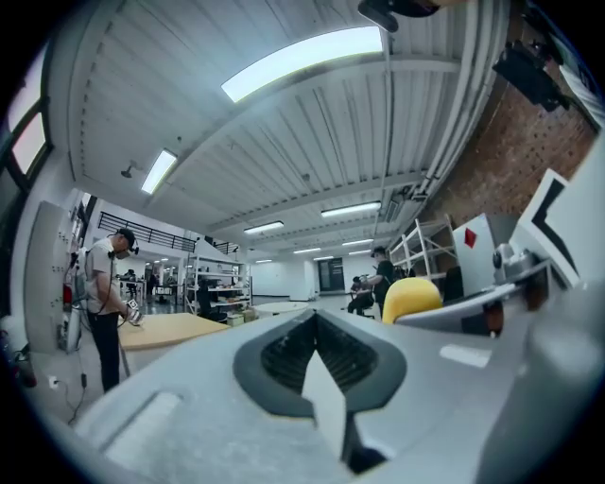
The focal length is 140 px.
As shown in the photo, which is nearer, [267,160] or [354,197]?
[267,160]

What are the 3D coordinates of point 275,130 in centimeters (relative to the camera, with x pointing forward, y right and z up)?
(130.8, -33.3, 119.7)

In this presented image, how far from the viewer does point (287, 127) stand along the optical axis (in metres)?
1.279

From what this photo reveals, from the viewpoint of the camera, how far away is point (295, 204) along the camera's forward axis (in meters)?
2.657

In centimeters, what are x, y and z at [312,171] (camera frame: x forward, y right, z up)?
(200.2, 9.4, 103.3)

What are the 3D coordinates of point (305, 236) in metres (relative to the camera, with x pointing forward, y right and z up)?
(4.285, -0.010, 0.113)

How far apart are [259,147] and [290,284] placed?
4294 mm

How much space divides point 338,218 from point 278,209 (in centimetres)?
173.9

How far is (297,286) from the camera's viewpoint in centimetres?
479.5

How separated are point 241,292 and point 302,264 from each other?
2.209m

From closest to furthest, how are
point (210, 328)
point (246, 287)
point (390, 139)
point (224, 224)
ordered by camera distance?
1. point (210, 328)
2. point (390, 139)
3. point (224, 224)
4. point (246, 287)

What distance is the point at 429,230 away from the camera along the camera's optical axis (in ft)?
6.331

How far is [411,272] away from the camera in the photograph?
1.582 metres

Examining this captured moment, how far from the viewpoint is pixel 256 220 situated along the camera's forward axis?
3.437 meters

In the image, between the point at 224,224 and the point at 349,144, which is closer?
the point at 349,144

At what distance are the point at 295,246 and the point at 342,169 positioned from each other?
336.8cm

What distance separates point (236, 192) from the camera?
231.1 cm

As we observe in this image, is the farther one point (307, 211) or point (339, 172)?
point (307, 211)

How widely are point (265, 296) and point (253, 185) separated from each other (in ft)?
13.656

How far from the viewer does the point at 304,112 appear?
44.58 inches

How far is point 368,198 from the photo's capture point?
2780 mm

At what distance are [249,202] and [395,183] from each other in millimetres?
2700

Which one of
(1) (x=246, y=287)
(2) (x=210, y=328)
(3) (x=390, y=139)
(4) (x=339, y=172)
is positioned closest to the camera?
(2) (x=210, y=328)
